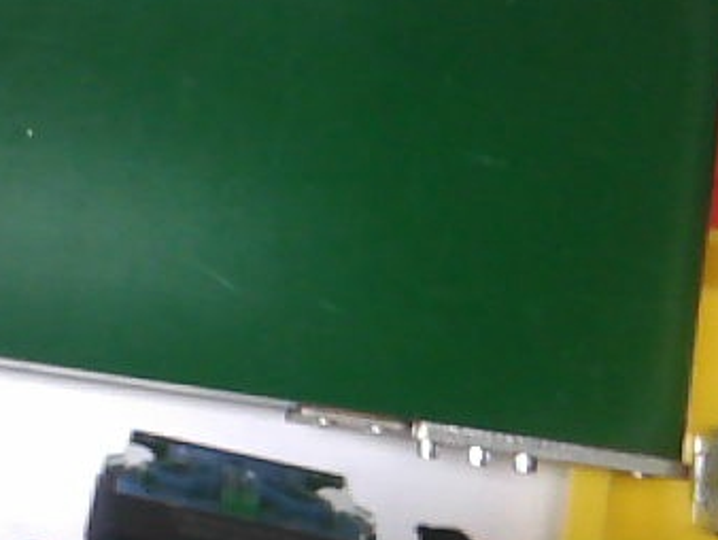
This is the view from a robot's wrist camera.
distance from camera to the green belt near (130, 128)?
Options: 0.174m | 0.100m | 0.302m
0.302m
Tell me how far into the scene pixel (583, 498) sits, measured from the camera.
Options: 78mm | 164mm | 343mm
343mm
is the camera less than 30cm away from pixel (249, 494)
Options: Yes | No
Yes
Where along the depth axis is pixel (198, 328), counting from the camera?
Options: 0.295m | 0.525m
0.295m
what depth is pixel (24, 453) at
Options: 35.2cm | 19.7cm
35.2cm
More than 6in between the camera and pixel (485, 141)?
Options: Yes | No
Yes
